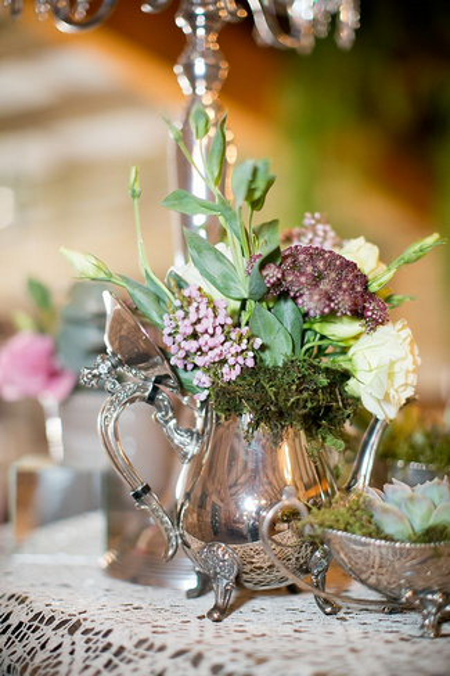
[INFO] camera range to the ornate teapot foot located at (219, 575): 0.88m
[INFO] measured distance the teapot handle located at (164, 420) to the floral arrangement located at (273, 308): 0.13m
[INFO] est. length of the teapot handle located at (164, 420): 0.15m
